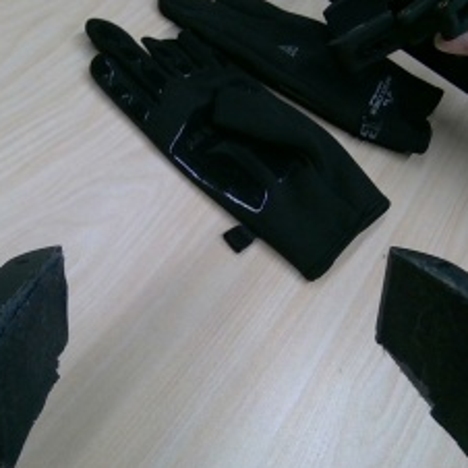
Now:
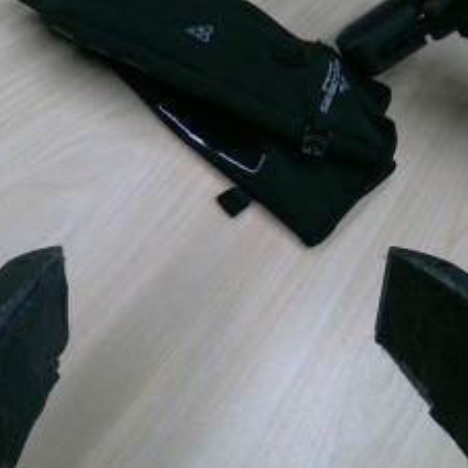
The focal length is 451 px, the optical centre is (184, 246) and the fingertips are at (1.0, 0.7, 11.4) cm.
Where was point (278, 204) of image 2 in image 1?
[280, 241]
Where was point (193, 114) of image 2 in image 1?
[201, 157]
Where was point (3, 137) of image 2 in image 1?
[27, 177]
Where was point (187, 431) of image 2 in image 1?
[193, 454]
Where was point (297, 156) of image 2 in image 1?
[298, 195]
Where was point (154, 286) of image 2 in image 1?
[163, 318]
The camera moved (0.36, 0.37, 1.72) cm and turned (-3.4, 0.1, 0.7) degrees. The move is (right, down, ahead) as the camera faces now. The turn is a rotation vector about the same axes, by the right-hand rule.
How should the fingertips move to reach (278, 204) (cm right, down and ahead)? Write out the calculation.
Same point in image 1: (280, 241)
Lens distortion: small
With the camera's turn undone = (280, 241) rotated by (3.4, -0.1, -0.7) degrees = (279, 213)
Disparity in y = 213 − 204 = 9 px, too small to triangulate
Depth by eye ≈ 22.9 cm
Right of the camera = (x − centre x) × depth ÷ focal length = (278 − 184) × 22.9 ÷ 451 = 4.8 cm
Down from the camera = (y − centre y) × depth ÷ focal length = (204 − 246) × 22.9 ÷ 451 = -2.1 cm
Offset = (right, down, depth) − fingertips = (4.8, -2.1, 22.9) − (1.0, 0.7, 11.4) = (3.8, -2.8, 11.5) cm
Between the fingers? no
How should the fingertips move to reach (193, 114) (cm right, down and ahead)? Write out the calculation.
Same point in image 1: (201, 157)
Lens distortion: small
With the camera's turn undone = (201, 157) rotated by (3.4, -0.1, -0.7) degrees = (199, 129)
Disparity in y = 129 − 114 = 15 px
Pixels from centre = 129 − 246 = -117 px
Depth = (focal length × move down − pixels from centre × move ahead) ÷ disparity = (451 × 0.37 − (-117) × 1.72) ÷ 15 = (166.87 − (-201.24)) ÷ 15 = 368.11 ÷ 15 = 24.5 cm
Right of the camera = (x − centre x) × depth ÷ focal length = (193 − 184) × 24.5 ÷ 451 = 0.5 cm
Down from the camera = (y − centre y) × depth ÷ focal length = (114 − 246) × 24.5 ÷ 451 = -7.2 cm
Offset = (right, down, depth) − fingertips = (0.5, -7.2, 24.5) − (1.0, 0.7, 11.4) = (-0.5, -7.9, 13.1) cm
Between the fingers? no
